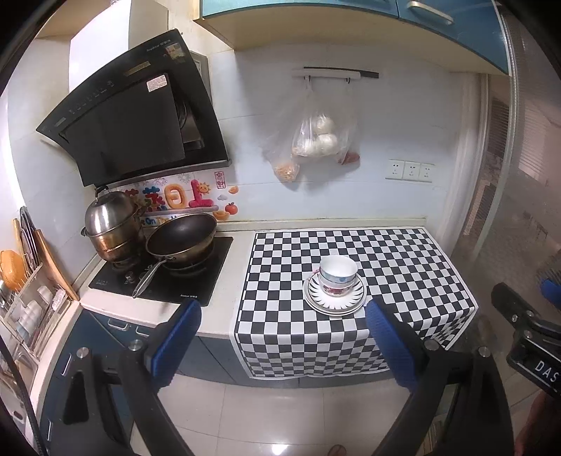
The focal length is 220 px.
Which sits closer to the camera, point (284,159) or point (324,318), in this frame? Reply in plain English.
Going with point (324,318).
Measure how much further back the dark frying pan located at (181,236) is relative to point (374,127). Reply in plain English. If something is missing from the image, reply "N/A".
That's about 15.4 cm.
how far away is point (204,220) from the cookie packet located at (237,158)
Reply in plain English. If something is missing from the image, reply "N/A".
N/A
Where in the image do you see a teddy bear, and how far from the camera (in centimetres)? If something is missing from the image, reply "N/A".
N/A
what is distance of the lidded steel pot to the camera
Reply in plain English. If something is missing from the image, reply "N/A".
63.3 cm from the camera.
